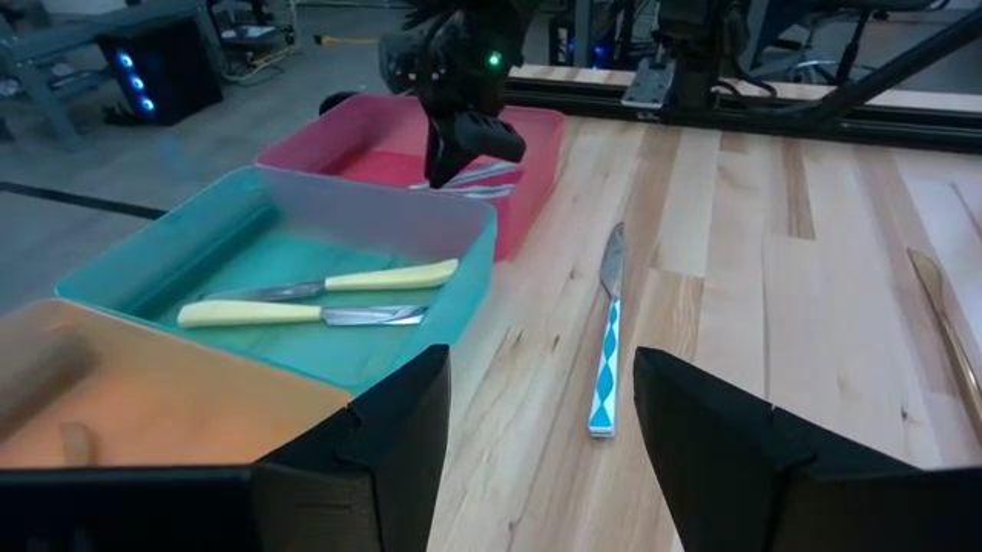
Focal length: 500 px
Reading the image from its top edge downward, does the silver blade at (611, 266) come after the blue-and-white diamond-patterned handle?
Answer: no
If you scatter-plot the objects' pixel coordinates on matplotlib's default y-up axes without inverting them, which of the silver blade or the blue-and-white diamond-patterned handle is plotted higher?
Answer: the blue-and-white diamond-patterned handle
Would it be wrong to say the gripper is to the right of the blue-and-white diamond-patterned handle in the wrist camera image?
Answer: yes
